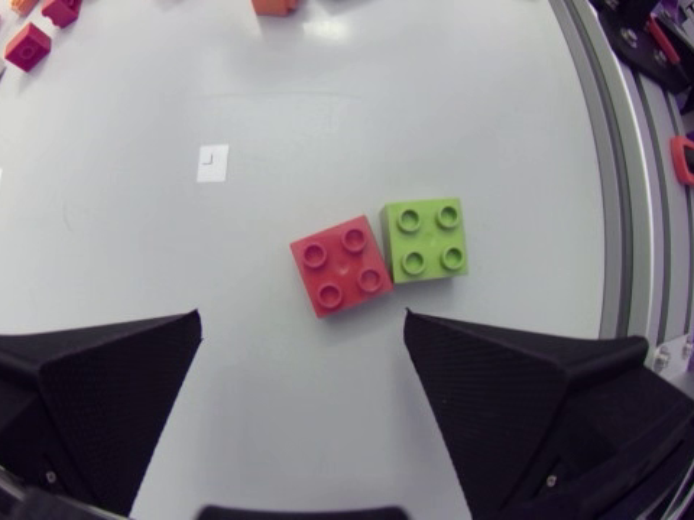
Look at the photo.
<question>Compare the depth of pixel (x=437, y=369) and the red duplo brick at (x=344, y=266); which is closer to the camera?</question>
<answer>pixel (x=437, y=369)</answer>
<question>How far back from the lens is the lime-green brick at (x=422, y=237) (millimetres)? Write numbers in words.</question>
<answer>one hundred twenty-five millimetres</answer>
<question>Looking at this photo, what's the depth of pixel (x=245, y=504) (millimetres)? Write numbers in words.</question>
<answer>one hundred forty millimetres</answer>
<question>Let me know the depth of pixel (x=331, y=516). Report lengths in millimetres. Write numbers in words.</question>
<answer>one hundred forty-two millimetres</answer>
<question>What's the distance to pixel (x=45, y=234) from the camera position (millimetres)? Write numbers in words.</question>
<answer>one hundred thirty-six millimetres</answer>
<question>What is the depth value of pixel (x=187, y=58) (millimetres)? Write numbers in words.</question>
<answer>one hundred forty-one millimetres</answer>
